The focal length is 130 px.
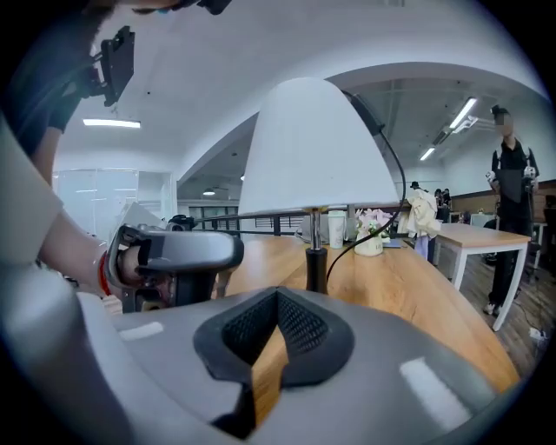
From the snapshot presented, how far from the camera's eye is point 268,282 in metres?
0.368

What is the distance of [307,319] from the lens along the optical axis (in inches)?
2.67

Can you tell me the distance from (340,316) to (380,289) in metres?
0.305

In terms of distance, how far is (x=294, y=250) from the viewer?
0.666 m

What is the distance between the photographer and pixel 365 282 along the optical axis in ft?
0.978

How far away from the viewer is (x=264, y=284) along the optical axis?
354 mm

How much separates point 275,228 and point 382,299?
1.078 m

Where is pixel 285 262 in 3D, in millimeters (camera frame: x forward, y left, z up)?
(521, -26, -167)

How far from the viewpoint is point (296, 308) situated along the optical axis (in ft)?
0.254

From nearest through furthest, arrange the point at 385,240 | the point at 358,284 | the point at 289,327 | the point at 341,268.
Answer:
the point at 289,327 < the point at 358,284 < the point at 341,268 < the point at 385,240

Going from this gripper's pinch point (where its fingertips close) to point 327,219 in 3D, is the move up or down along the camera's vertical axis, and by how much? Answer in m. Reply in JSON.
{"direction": "up", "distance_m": 0.062}

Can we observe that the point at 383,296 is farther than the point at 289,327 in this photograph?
Yes

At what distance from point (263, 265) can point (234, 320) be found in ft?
1.503

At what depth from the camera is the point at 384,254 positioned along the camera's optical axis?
0.463m

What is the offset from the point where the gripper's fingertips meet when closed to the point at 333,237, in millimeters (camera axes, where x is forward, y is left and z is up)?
(531, -282, -32)

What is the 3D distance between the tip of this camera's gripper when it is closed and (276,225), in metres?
1.142

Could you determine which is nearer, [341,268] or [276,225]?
[341,268]

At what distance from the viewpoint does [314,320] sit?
2.46 inches

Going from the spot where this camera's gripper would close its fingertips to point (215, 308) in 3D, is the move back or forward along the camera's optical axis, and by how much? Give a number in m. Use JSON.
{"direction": "back", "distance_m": 0.042}

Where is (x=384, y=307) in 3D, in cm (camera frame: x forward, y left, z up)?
(19.0, -20.9, -17.1)

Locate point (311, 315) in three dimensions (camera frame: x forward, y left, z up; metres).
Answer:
(0.066, -0.019, -0.055)

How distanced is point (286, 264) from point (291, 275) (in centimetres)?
9.8

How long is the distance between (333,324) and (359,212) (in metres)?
0.594

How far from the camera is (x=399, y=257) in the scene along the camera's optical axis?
400 millimetres

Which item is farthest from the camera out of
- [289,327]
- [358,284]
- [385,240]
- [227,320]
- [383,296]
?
[385,240]

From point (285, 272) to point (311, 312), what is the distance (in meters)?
0.381

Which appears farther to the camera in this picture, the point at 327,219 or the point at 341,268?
the point at 327,219
